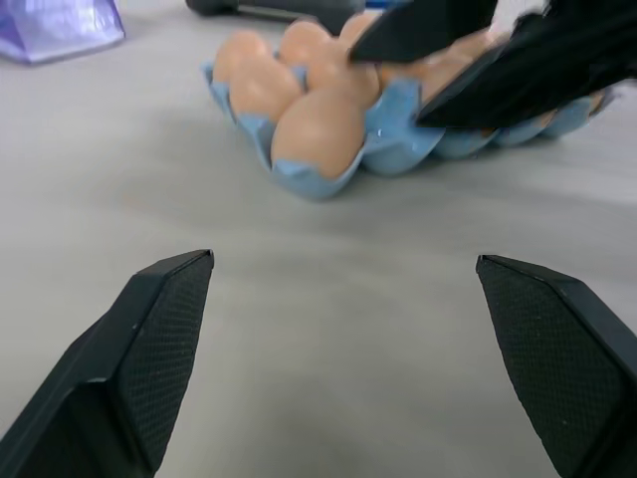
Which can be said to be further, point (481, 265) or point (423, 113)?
point (423, 113)

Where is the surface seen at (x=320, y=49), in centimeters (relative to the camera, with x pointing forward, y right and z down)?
(22.2, 0.2, -10.9)

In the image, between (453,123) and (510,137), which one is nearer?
(453,123)

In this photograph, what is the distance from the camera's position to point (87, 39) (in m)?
0.374

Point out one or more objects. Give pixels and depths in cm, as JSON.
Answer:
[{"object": "carton", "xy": [398, 130], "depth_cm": 21.3}]

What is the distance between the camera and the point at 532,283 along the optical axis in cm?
8.0

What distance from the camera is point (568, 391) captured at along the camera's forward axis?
0.067 meters

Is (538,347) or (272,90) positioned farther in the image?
(272,90)

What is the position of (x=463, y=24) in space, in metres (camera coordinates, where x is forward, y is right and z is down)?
(0.182, 0.069, -0.102)

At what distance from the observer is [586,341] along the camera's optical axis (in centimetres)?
6.3

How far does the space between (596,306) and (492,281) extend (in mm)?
30

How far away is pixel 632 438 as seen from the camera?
0.186ft

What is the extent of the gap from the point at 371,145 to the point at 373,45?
0.052 m

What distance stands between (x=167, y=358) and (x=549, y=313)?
72 millimetres

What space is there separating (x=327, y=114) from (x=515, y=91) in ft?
0.257

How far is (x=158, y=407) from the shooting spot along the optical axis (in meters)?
0.069

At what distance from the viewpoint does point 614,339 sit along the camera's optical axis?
0.204 feet

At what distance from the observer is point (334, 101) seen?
188 mm
